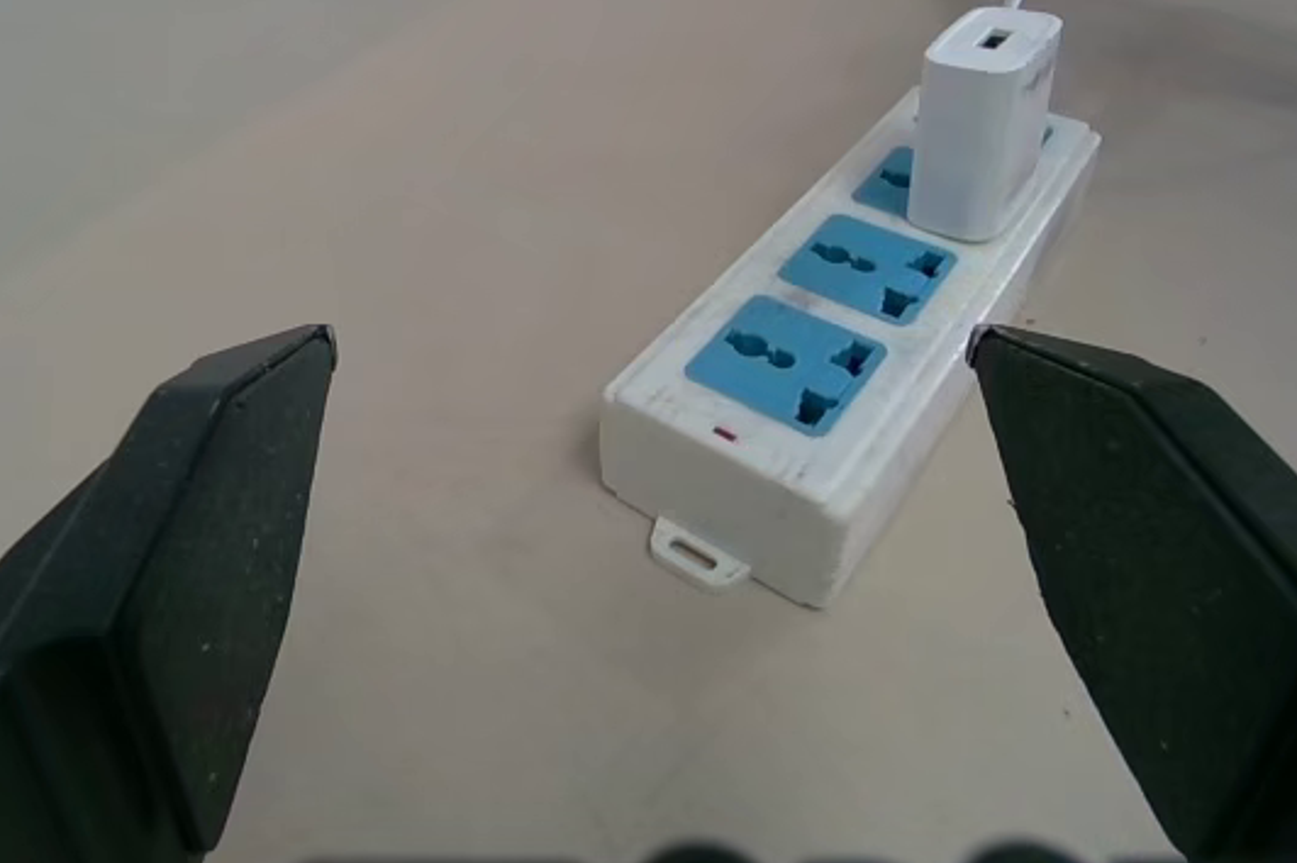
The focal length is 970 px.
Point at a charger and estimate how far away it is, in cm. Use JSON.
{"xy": [993, 59], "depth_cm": 21.0}
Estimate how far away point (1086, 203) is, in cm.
29.2
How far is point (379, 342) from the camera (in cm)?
25.5
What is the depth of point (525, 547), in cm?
20.3
